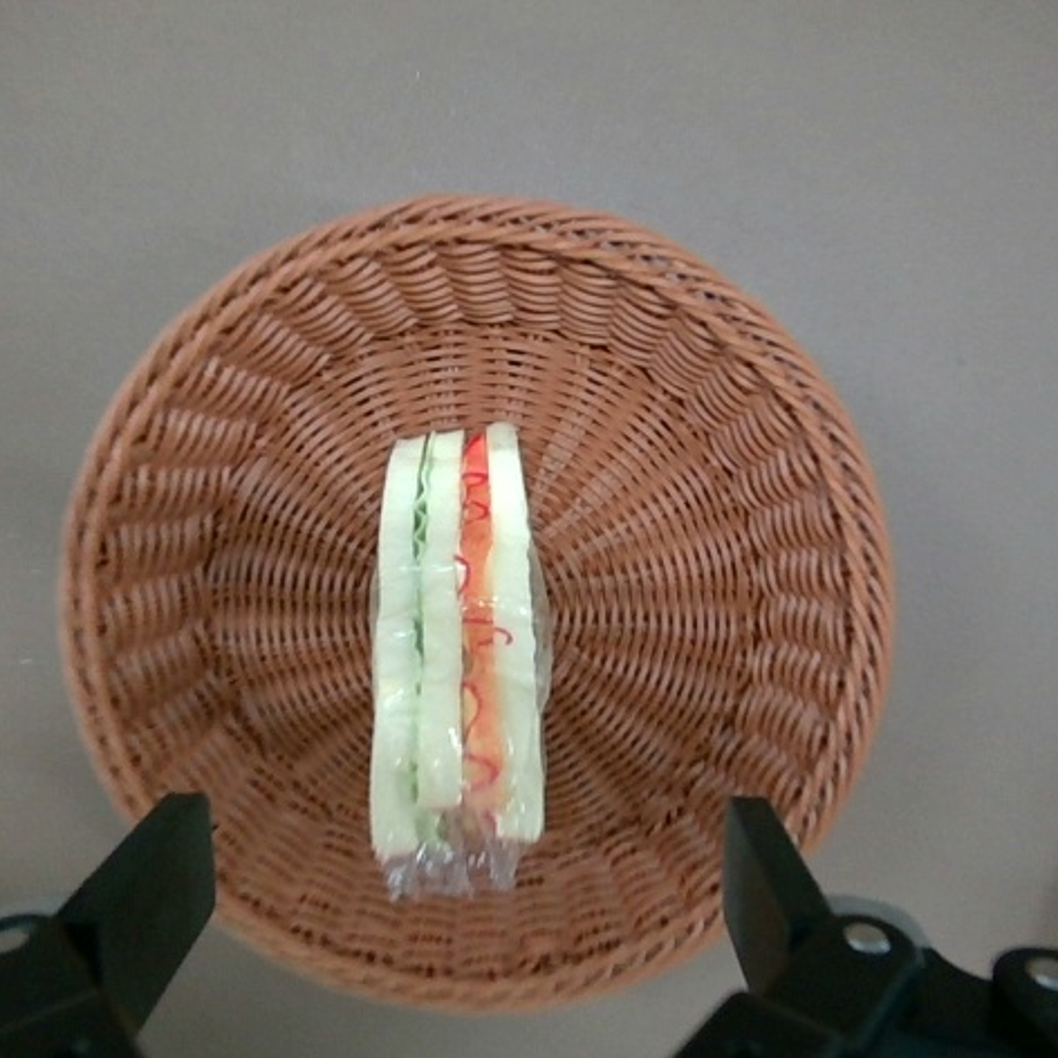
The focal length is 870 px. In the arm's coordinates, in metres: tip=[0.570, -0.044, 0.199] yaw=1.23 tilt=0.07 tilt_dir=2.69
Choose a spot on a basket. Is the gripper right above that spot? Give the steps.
Basket: at (716, 568)
Spot straight below the gripper: (494, 675)
Gap right in the picture ≈ 0.084 m
Gap up in the picture ≈ 0.019 m
Picture right, in the arm's axes = (cos(yaw), sin(yaw)) = (cos(1.23), sin(1.23)) = (0.334, 0.942)
Picture up, in the arm's axes = (-sin(yaw), cos(yaw)) = (-0.942, 0.334)
Move = gap right × picture right + gap up × picture up = 0.084 × (0.334, 0.942) + 0.019 × (-0.942, 0.334) = (0.010, 0.085) m
New position = tip + move = (0.570, -0.044) + (0.010, 0.085) = (0.580, 0.041) m
Length of the move = √(0.010² + 0.085²) = 0.086 m
Lined up (within 0.02 m)? 0.086 ≥ 0.02, so no
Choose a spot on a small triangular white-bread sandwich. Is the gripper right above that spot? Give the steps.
Small triangular white-bread sandwich: at (449, 673)
Spot straight below the gripper: (494, 675)
Gap right in the picture ≈ -0.013 m
Gap up in the picture ≈ 0.001 m
Picture right, in the arm's axes = (cos(yaw), sin(yaw)) = (cos(1.23), sin(1.23)) = (0.334, 0.942)
Picture up, in the arm's axes = (-sin(yaw), cos(yaw)) = (-0.942, 0.334)
Move = gap right × picture right + gap up × picture up = -0.013 × (0.334, 0.942) + 0.001 × (-0.942, 0.334) = (-0.005, -0.012) m
New position = tip + move = (0.570, -0.044) + (-0.005, -0.012) = (0.565, -0.056) m
Length of the move = √((-0.005)² + (-0.012)²) = 0.013 m
Lined up (within 0.02 m)? 0.013 < 0.02, so yes
